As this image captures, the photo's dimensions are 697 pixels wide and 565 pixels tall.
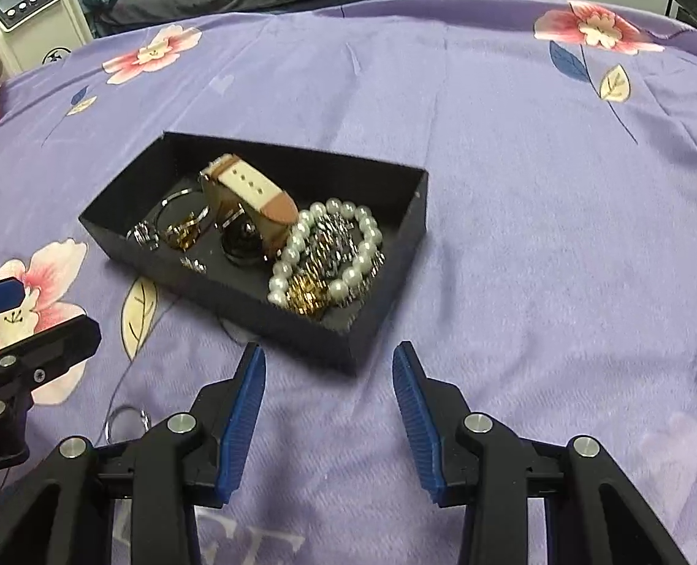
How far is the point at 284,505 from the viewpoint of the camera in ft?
0.430

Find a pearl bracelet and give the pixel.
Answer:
(328, 254)

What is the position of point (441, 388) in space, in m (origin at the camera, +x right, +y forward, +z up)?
(0.025, 0.097, -0.029)

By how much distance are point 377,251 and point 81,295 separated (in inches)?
7.79

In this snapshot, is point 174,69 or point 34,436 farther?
point 174,69

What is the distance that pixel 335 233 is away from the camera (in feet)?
0.673

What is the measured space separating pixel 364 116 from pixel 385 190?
0.115 meters

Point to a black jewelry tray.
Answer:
(117, 217)

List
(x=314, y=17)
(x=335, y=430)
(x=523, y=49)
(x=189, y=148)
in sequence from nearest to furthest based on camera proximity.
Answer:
1. (x=335, y=430)
2. (x=189, y=148)
3. (x=523, y=49)
4. (x=314, y=17)

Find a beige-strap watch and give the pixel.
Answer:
(249,193)

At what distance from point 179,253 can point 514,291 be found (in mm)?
196

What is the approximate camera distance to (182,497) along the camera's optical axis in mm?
57

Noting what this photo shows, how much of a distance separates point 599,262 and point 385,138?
0.550 feet

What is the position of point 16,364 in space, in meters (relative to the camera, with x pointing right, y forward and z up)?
(-0.113, 0.090, -0.031)

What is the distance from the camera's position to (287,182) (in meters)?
0.222

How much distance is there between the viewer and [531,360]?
150mm

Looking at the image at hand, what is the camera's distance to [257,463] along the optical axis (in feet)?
0.469

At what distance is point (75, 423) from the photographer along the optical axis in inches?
6.18

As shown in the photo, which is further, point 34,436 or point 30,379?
point 34,436

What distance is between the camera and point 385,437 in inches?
5.65
